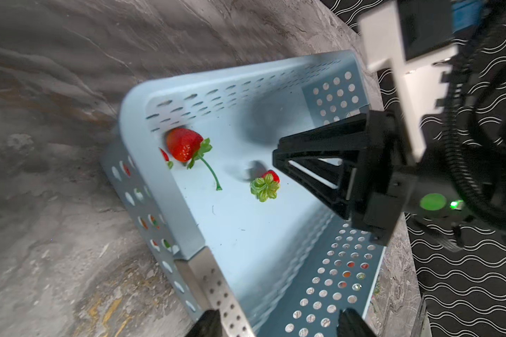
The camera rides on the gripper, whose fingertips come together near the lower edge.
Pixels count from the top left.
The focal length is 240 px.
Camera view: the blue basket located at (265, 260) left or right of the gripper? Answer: left
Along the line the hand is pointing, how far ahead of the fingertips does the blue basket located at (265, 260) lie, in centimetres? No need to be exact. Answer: 12 centimetres
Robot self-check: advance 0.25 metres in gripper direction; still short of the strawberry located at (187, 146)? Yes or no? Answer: no
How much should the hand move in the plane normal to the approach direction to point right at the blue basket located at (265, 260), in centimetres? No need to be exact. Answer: 2 centimetres to the left and 8 centimetres down
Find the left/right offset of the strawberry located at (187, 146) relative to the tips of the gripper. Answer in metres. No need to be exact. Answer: 0.07 metres to the left
